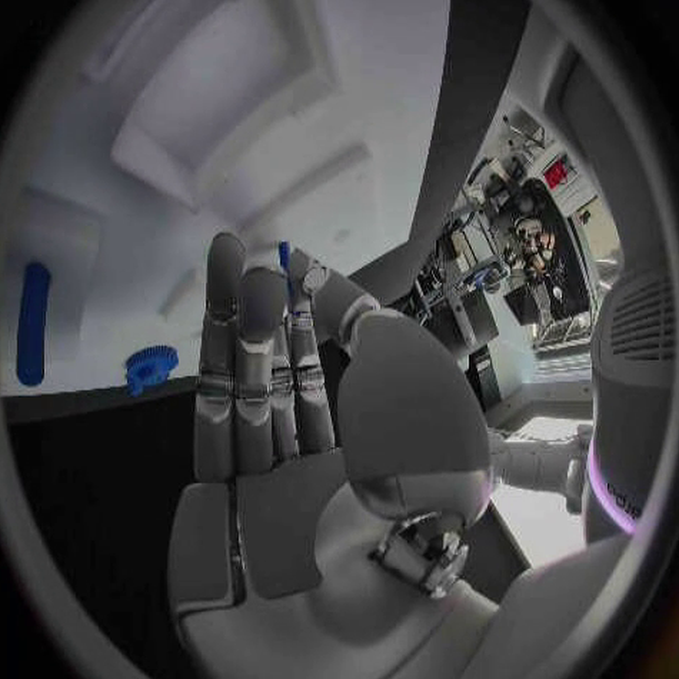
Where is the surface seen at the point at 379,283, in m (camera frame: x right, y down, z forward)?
(0.082, -0.091, 0.378)

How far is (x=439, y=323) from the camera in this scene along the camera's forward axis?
4.018 ft

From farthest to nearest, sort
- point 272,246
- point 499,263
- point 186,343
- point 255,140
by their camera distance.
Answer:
1. point 499,263
2. point 186,343
3. point 272,246
4. point 255,140

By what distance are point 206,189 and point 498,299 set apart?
4.067 m

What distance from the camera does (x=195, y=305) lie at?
0.133 metres

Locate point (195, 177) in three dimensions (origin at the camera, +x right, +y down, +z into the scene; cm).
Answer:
(-6.4, -5.8, 5.9)

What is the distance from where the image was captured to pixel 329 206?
4.68 inches

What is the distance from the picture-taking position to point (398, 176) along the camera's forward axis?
123 mm

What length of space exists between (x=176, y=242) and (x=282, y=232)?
0.068 meters

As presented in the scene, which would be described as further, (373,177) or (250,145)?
(373,177)

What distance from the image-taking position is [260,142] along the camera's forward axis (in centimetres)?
6.3

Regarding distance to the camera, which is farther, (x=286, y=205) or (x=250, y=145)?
(x=286, y=205)

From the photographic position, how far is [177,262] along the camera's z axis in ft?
0.294

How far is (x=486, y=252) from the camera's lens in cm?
260.3

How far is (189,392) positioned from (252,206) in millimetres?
439

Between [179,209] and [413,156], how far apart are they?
14.9cm

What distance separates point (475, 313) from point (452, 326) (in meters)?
0.196

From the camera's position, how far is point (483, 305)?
1.141 m

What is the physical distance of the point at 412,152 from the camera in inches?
4.11

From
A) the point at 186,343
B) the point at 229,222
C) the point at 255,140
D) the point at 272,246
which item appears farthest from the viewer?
the point at 186,343

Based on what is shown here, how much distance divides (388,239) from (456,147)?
11.3 centimetres

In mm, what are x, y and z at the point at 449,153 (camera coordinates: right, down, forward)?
(96, -128, 120)
